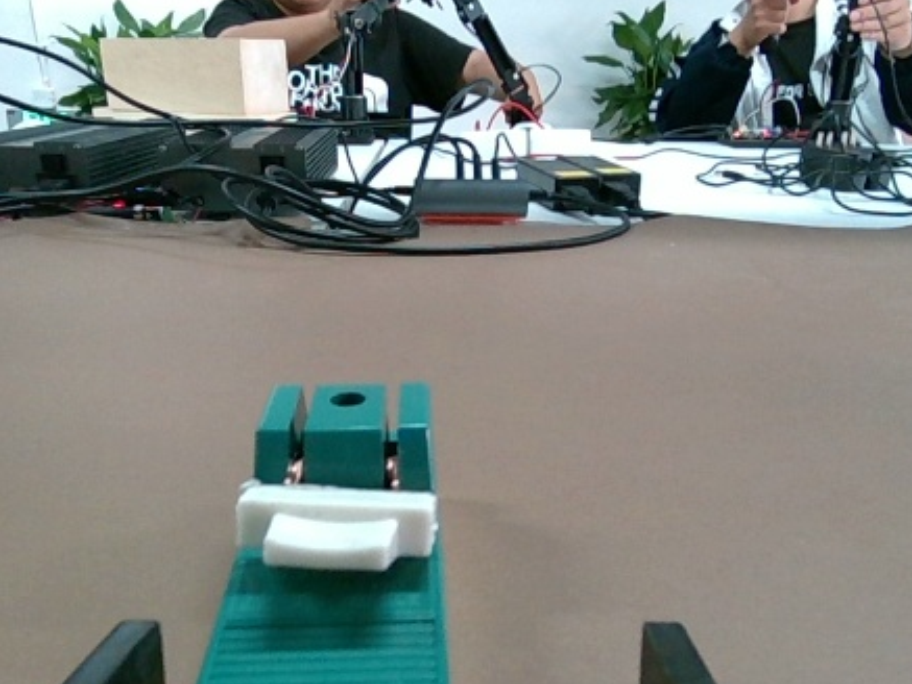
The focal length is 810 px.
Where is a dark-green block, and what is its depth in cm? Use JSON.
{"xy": [328, 666], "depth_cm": 14.0}
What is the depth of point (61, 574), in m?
0.212
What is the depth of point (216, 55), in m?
1.059
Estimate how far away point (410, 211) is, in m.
0.611
